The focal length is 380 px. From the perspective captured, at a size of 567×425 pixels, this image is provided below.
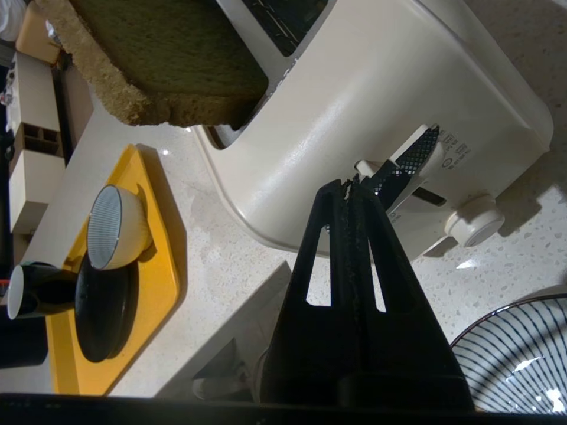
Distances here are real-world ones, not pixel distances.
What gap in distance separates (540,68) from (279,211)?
0.661 ft

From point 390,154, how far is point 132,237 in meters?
0.416

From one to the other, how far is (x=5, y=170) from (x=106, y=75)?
240.6 cm

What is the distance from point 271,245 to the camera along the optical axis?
0.176 metres

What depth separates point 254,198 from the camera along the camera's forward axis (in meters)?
0.160

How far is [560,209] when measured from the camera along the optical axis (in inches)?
8.50

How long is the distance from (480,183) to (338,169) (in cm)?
9.9

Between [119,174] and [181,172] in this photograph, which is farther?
[119,174]

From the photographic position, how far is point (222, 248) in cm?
42.2

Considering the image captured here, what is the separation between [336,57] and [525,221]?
0.174 meters

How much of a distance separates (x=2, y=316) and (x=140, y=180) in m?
0.387

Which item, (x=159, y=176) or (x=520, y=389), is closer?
(x=520, y=389)

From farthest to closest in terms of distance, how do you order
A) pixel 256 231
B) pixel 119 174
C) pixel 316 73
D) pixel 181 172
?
pixel 119 174, pixel 181 172, pixel 256 231, pixel 316 73

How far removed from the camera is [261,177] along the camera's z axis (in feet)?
0.512

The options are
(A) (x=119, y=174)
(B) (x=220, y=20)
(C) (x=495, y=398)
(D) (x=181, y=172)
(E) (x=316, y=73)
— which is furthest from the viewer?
(A) (x=119, y=174)

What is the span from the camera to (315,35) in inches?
5.48

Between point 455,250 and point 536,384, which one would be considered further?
point 455,250

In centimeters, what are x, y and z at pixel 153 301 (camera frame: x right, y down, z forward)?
(-16.6, 11.5, 50.3)

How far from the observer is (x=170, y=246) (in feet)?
1.554

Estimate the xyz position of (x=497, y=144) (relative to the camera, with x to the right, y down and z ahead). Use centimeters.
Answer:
(10.3, -3.3, 17.7)

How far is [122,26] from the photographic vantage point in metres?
0.160

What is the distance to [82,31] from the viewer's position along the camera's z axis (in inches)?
5.94

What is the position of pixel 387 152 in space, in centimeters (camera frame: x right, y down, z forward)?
(4.1, -2.3, 14.7)
